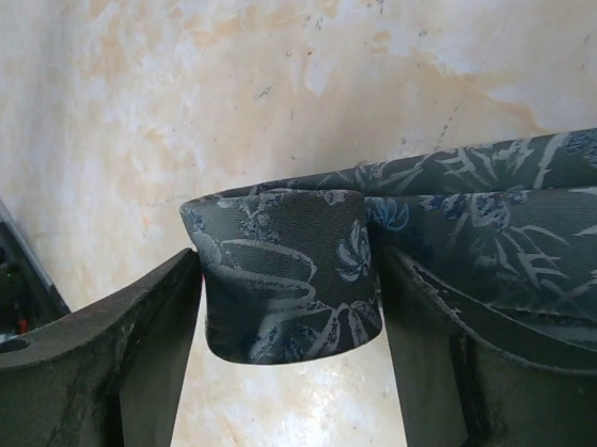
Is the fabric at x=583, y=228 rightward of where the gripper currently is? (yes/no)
yes
